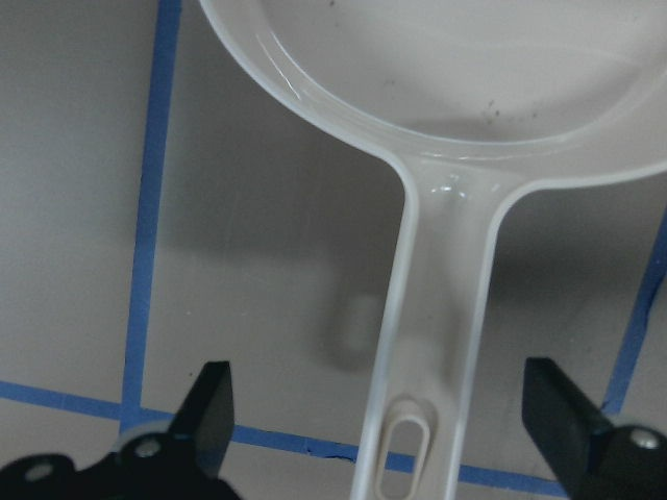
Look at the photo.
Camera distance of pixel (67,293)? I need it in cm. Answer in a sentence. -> Pixel (67,293) sits about 24 centimeters away.
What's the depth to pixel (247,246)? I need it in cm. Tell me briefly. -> Roughly 23 centimeters from the viewpoint.
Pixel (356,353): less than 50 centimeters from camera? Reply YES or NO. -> YES.
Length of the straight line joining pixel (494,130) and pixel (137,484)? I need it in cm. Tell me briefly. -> Straight line: 19 centimeters.
